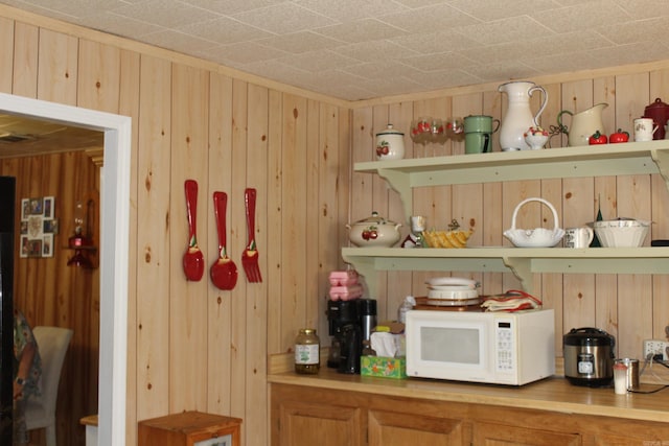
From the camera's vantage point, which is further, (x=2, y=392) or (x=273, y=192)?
(x=273, y=192)

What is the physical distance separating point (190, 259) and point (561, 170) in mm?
1608

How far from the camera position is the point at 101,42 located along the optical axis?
3.05m

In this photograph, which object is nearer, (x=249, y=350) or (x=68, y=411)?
(x=249, y=350)

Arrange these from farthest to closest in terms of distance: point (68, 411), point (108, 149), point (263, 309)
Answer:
point (68, 411) > point (263, 309) > point (108, 149)

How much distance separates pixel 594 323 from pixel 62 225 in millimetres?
3819

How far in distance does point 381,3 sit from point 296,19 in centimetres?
33

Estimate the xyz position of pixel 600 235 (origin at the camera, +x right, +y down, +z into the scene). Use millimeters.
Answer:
(1030, 49, 3283)

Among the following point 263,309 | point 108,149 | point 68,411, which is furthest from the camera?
point 68,411

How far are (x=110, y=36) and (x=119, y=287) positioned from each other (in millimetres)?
912

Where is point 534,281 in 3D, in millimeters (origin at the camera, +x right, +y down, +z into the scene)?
(874, 255, 3701)

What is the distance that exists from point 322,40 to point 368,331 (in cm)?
143

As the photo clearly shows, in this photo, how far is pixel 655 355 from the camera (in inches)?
133

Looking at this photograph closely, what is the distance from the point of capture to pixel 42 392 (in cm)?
506

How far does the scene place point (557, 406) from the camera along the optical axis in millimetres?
3000

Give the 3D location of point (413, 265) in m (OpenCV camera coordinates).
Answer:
(0.37, 0.20, 4.02)

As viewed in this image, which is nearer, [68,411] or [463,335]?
[463,335]

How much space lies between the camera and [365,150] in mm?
4246

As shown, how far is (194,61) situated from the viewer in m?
3.42

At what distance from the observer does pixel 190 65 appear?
134 inches

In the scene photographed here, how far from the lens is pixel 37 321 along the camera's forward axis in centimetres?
602

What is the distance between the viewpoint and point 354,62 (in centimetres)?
347

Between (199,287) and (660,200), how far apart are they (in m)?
1.90
